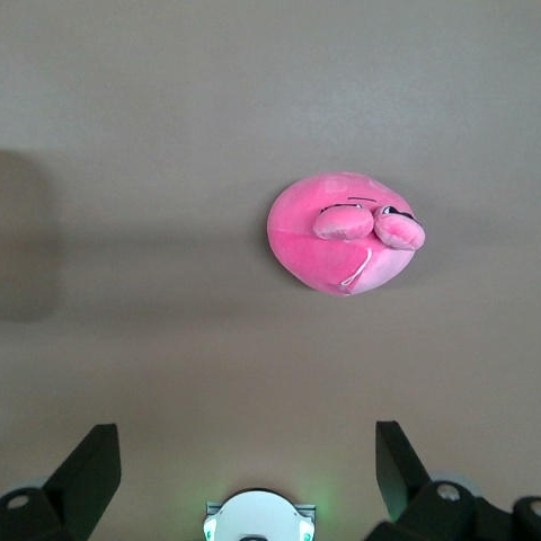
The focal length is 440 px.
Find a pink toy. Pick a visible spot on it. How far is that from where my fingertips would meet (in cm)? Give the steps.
Where the fingertips would meet: pixel (247, 431), depth ≈ 16.4 cm
Pink toy: pixel (345, 233), depth ≈ 42.7 cm
Forward = object depth - fingertip depth = 42.7 - 16.4 = 26.3 cm
Right of the fingertips ≈ 7.8 cm
Down from the fingertips ≈ -9.7 cm
Distance = √(forward² + right² + down²) = √(26.3² + 7.8² + (-9.7)²) = 29.1 cm
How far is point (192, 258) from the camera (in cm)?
64.0
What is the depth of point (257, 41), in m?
0.567
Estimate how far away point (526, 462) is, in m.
0.702
